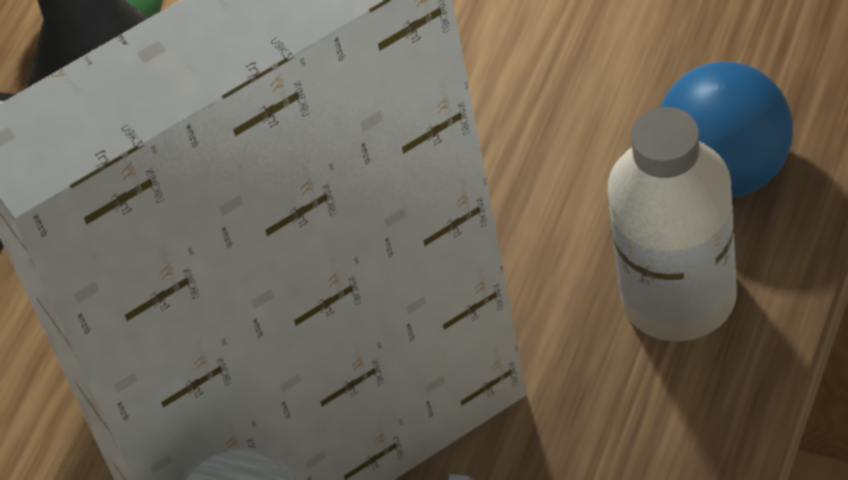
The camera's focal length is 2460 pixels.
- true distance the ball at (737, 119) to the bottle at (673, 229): 9.3 centimeters.
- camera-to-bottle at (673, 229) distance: 110.3 centimeters.
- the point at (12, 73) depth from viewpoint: 133.0 centimeters.
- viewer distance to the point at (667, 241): 110.8 centimeters.
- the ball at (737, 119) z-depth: 116.9 centimeters.
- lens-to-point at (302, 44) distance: 90.9 centimeters.
